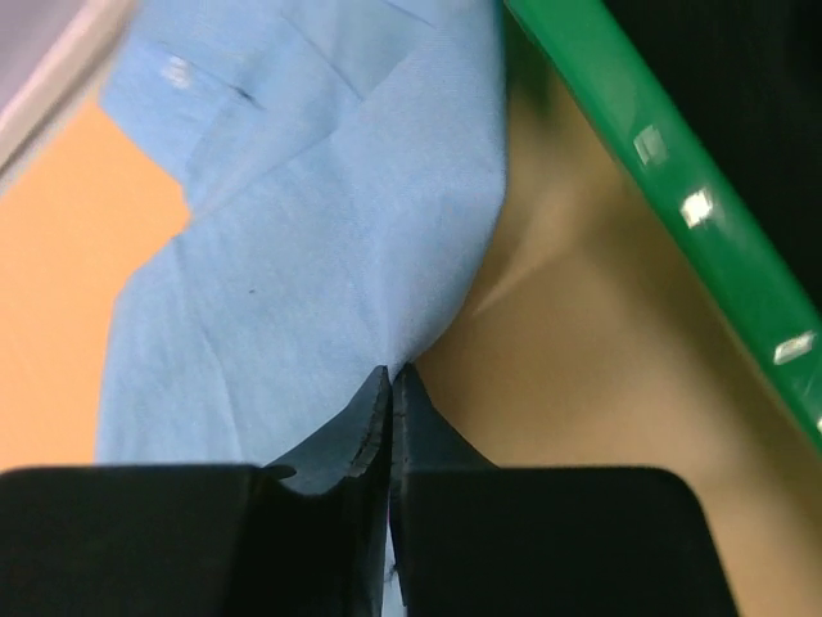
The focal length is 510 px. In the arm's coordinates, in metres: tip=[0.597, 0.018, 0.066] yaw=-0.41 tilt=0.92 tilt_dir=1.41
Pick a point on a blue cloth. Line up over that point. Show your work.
Blue cloth: pixel (329, 131)
Spot straight below the gripper: (413, 372)
Offset right in the picture ≈ -0.029 m
Offset up in the picture ≈ 0.081 m
Picture right, in the arm's axes = (cos(yaw), sin(yaw)) = (cos(-0.41), sin(-0.41)) = (0.917, -0.399)
Picture up, in the arm's axes = (-sin(yaw), cos(yaw)) = (0.399, 0.917)
Move = offset right · picture right + offset up · picture up = -0.029 · (0.917, -0.399) + 0.081 · (0.399, 0.917) = (0.006, 0.086) m
Goal = tip + move = (0.597, 0.018) + (0.006, 0.086) = (0.603, 0.104) m
Length of the move = √(0.006² + 0.086²) = 0.086 m
Lined up before moving (within 0.02 m)? 0.086 ≥ 0.02, so no
